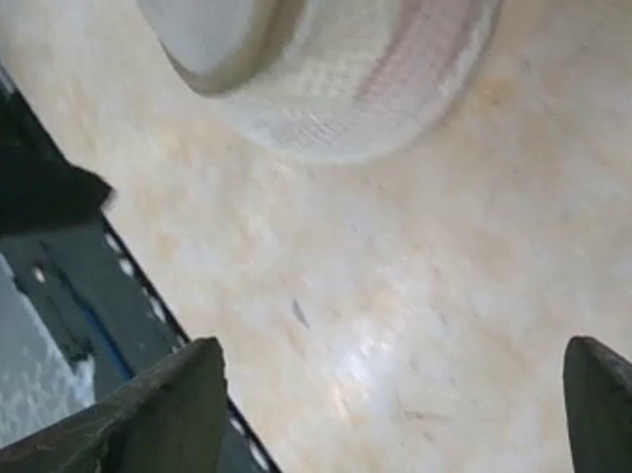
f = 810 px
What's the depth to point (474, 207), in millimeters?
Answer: 244 millimeters
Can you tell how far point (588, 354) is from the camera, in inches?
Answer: 5.0 inches
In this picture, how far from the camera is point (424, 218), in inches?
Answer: 10.3 inches
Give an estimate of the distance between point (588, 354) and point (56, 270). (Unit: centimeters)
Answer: 41.7 centimeters
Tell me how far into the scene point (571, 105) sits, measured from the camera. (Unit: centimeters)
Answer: 20.9 centimeters
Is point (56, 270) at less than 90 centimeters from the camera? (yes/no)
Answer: Yes
